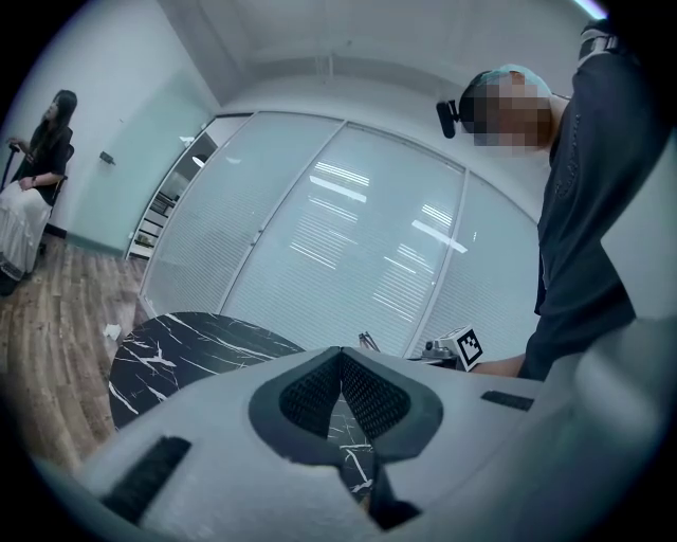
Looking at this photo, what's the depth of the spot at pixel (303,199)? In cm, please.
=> 97.6cm
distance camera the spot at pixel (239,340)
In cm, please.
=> 53.4cm
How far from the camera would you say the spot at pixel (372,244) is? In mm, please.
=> 897mm
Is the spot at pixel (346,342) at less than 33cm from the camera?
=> no
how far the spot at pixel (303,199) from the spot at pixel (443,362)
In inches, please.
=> 41.6in
